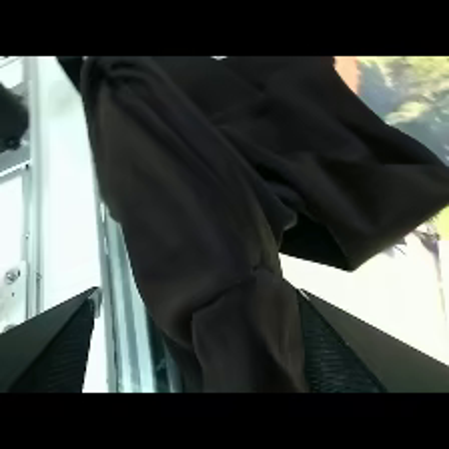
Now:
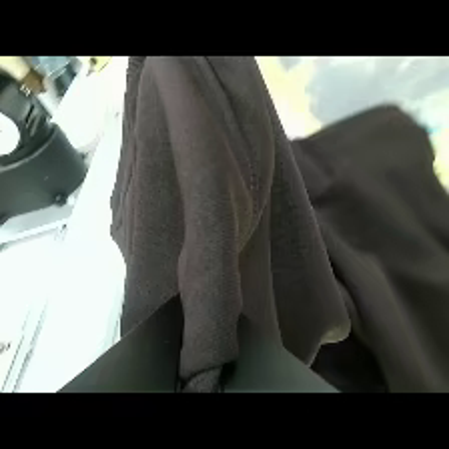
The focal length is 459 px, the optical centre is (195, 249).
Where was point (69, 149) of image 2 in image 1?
[13, 91]
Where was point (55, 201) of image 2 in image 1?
[8, 146]
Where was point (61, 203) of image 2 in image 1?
[15, 147]
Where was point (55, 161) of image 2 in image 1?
[5, 106]
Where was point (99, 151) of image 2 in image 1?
[32, 86]
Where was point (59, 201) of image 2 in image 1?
[13, 145]
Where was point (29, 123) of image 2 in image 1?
out of view
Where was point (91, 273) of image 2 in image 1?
[71, 205]
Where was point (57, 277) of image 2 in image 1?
[39, 215]
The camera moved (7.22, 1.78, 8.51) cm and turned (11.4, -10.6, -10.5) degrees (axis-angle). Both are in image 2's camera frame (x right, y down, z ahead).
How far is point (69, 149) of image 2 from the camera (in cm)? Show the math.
Same point in image 1: (13, 91)
Lens distortion: small
Corrected for the turn = (13, 91) rotated by (-11.4, 10.6, 10.5) degrees = (132, 173)
Parallax in x = 132 - 69 = 63 px
Pixels from centre = 132 - 195 = -63 px
Depth = (focal length × move right - pixels from centre × move ahead) / parallax = (459 × 7.22 - (-63) × 8.51) / 63 = (3313.98 - (-536.13)) / 63 = 3850.11 / 63 = 61.1 cm
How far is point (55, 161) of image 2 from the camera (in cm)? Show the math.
Same point in image 1: (5, 106)
Lens distortion: small
Corrected for the turn = (5, 106) rotated by (-11.4, 10.6, 10.5) degrees = (122, 184)
Parallax in x = 122 - 55 = 67 px
Pixels from centre = 122 - 195 = -73 px
Depth = (focal length × move right - pixels from centre × move ahead) / parallax = (459 × 7.22 - (-73) × 8.51) / 67 = (3313.98 - (-621.23)) / 67 = 3935.21 / 67 = 58.7 cm
